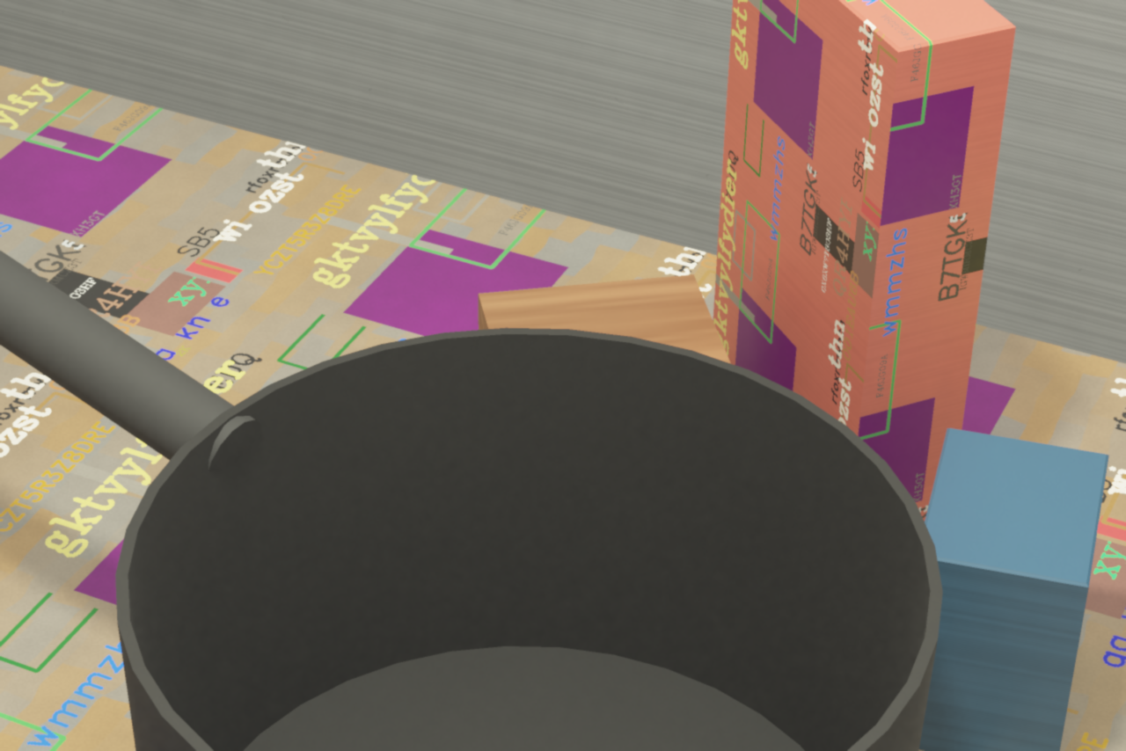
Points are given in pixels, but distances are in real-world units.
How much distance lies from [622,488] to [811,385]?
0.095 m

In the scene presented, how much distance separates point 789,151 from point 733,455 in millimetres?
114

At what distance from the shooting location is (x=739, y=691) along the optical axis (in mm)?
753

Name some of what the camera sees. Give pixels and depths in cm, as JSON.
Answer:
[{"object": "box", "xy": [862, 209], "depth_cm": 74.6}]

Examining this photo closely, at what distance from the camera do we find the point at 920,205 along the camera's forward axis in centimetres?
74.1

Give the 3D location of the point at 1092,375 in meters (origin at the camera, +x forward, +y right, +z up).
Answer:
(0.899, 0.183, 0.000)

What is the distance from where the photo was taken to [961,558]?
2.312 feet

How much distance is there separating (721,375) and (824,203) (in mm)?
90

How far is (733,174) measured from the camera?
0.821m

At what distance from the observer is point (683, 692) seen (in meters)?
0.758

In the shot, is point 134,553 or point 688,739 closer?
point 134,553

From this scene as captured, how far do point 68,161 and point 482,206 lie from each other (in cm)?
16.3

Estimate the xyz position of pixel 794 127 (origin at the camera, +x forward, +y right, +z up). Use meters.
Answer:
(0.774, 0.069, 0.074)

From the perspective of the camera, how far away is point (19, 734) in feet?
2.444

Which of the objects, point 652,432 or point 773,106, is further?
point 773,106

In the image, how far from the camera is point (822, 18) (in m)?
0.742

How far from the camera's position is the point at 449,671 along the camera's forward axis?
76.4 centimetres
